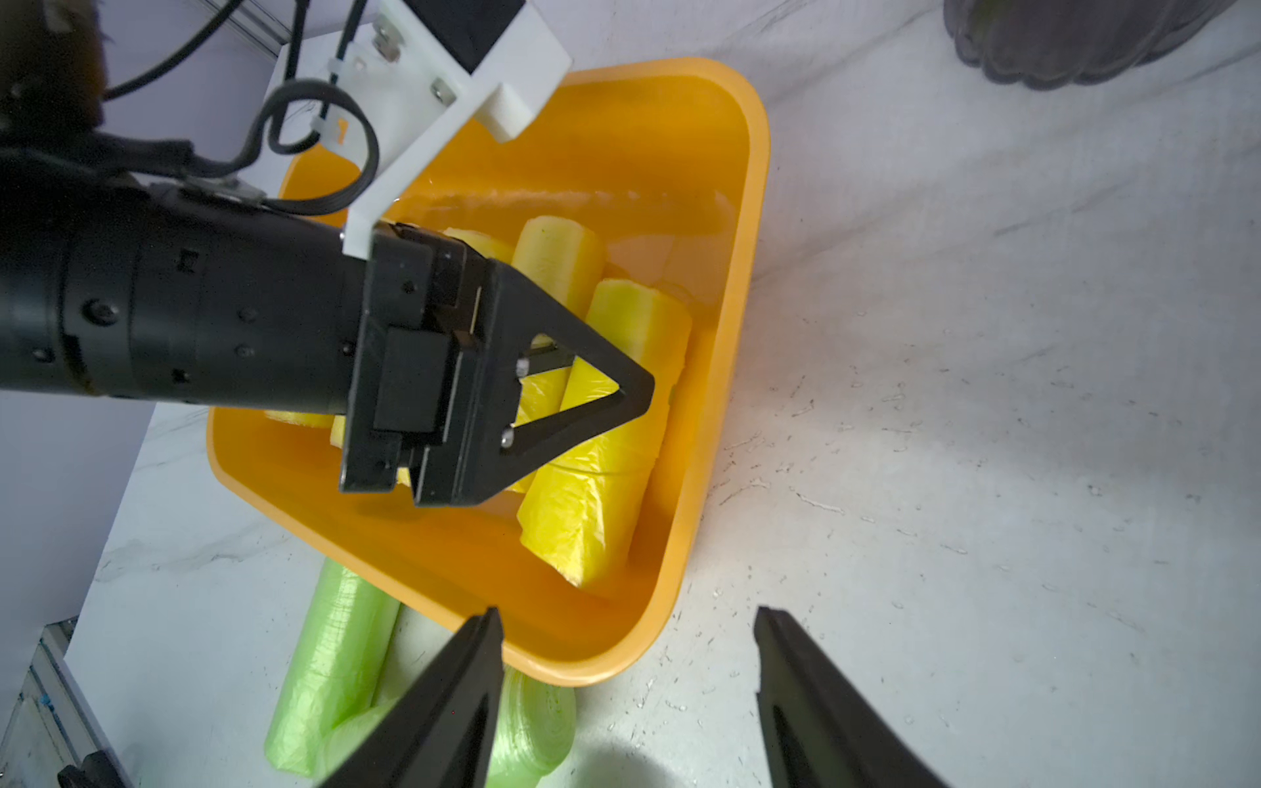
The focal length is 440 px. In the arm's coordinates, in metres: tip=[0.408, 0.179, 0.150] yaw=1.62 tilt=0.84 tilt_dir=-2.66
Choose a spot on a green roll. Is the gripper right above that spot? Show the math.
Green roll: pixel (343, 641)
Spot straight below the gripper: (743, 574)
Offset right in the picture: about -0.225 m
Offset up in the picture: about -0.042 m
Picture right, in the arm's axes = (cos(yaw), sin(yaw)) = (cos(1.62), sin(1.62)) = (-0.049, 0.999)
Picture up, in the arm's axes = (-sin(yaw), cos(yaw)) = (-0.999, -0.049)
Move = offset right * picture right + offset up * picture up = -0.225 * (-0.049, 0.999) + (-0.042) * (-0.999, -0.049) = (0.053, -0.223) m
Goal = tip + move = (0.408, 0.179) + (0.053, -0.223) = (0.461, -0.044) m
Length of the move = sqrt(0.053^2 + (-0.223)^2) = 0.229 m
Lined up (within 0.02 m)? 0.229 >= 0.02, so no
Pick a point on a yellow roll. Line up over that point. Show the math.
Yellow roll: pixel (580, 507)
Spot straight below the gripper: (743, 574)
Offset right in the picture: about -0.060 m
Offset up in the picture: about 0.028 m
Picture right, in the arm's axes = (cos(yaw), sin(yaw)) = (cos(1.62), sin(1.62)) = (-0.049, 0.999)
Picture up, in the arm's axes = (-sin(yaw), cos(yaw)) = (-0.999, -0.049)
Move = offset right * picture right + offset up * picture up = -0.060 * (-0.049, 0.999) + 0.028 * (-0.999, -0.049) = (-0.025, -0.061) m
Goal = tip + move = (0.408, 0.179) + (-0.025, -0.061) = (0.383, 0.118) m
Length of the move = sqrt((-0.025)^2 + (-0.061)^2) = 0.066 m
Already lined up (within 0.02 m)? 0.066 >= 0.02, so no
